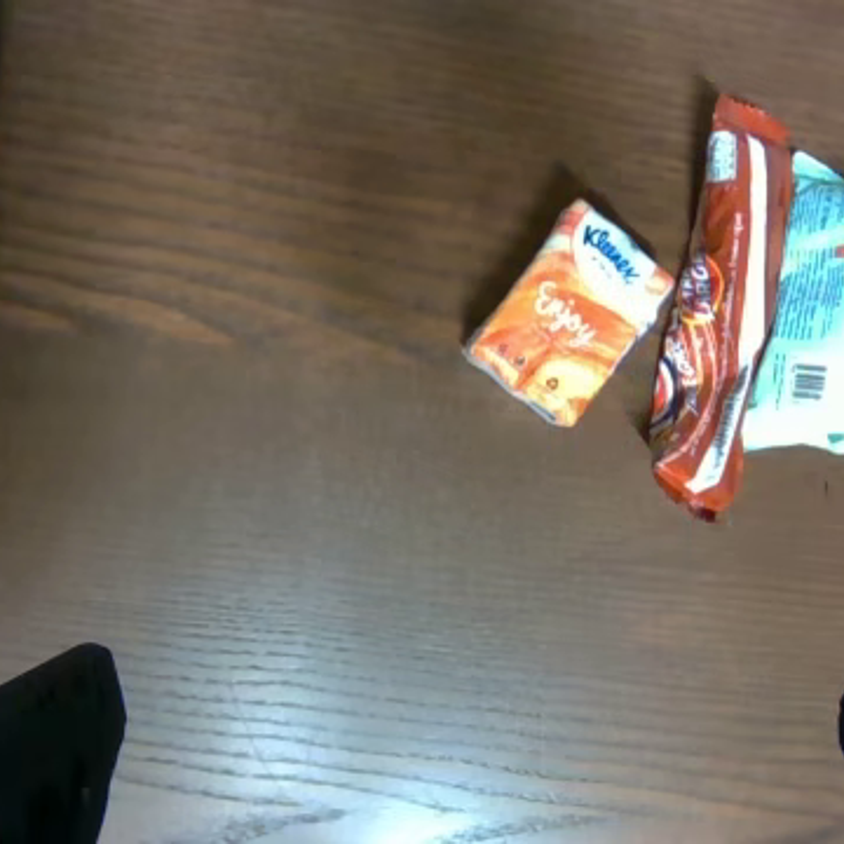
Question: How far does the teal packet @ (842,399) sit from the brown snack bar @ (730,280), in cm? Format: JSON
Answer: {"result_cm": 6.3}

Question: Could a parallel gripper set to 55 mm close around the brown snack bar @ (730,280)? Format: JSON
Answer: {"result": true}

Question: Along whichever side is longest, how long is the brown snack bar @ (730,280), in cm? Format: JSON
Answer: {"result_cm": 16.2}

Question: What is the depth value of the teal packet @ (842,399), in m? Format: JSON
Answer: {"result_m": 0.294}

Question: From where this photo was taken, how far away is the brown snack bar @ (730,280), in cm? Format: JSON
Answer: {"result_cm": 29.7}

